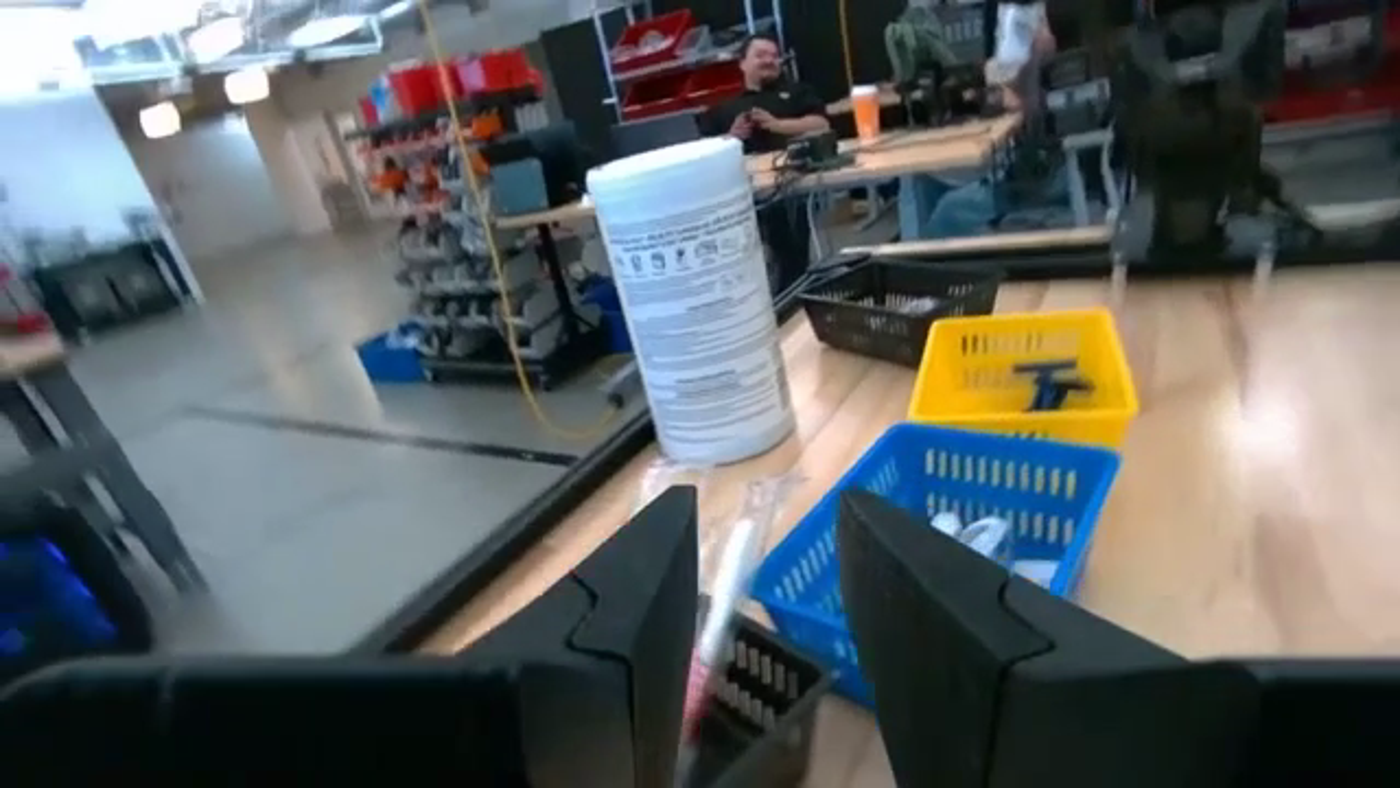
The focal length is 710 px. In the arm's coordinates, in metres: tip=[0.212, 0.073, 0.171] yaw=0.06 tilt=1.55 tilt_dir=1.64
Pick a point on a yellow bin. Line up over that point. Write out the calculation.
Yellow bin: at (974, 395)
Going straight down, the gripper lands: below the image
Gap right in the image ≈ 0.158 m
Gap up in the image ≈ 0.382 m
Image right, in the arm's axes = (cos(yaw), sin(yaw)) = (cos(0.06), sin(0.06)) = (0.998, 0.060)
Image up, in the arm's axes = (-sin(yaw), cos(yaw)) = (-0.060, 0.998)
Move = gap right × image right + gap up × image up = 0.158 × (0.998, 0.060) + 0.382 × (-0.060, 0.998) = (0.135, 0.391) m
New position = tip + move = (0.212, 0.073) + (0.135, 0.391) = (0.347, 0.464) m
Length of the move = √(0.135² + 0.391²) = 0.414 m
Already lined up (within 0.02 m)? 0.414 ≥ 0.02, so no
